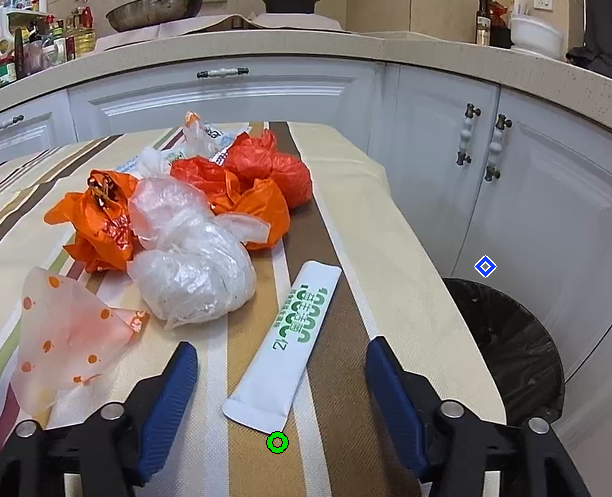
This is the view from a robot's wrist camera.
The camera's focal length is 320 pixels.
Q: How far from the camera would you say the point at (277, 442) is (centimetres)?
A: Approximately 9.3 centimeters.
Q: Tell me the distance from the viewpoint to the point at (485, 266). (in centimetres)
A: About 52.4 centimeters from the camera.
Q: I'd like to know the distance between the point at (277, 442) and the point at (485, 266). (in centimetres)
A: Looks like 55.1 centimeters.
